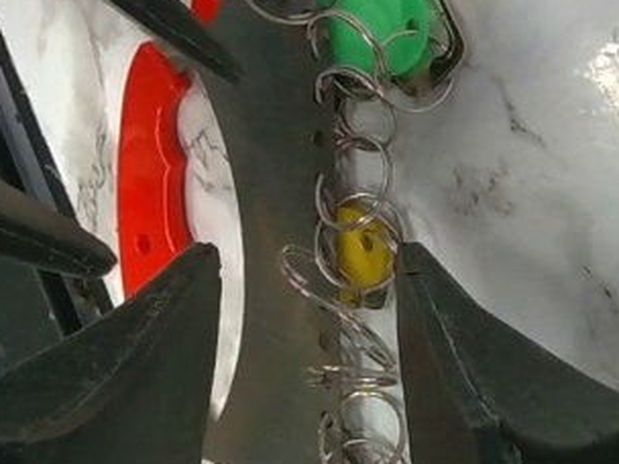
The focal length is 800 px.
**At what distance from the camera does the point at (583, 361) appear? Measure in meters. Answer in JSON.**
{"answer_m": 0.165}

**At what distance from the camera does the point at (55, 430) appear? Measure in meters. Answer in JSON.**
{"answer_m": 0.069}

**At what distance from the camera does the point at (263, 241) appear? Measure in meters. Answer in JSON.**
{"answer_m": 0.209}

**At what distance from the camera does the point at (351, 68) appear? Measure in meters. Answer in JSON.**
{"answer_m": 0.173}

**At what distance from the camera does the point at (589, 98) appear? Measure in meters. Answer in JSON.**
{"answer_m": 0.152}

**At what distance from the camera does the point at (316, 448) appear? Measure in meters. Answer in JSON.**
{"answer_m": 0.213}

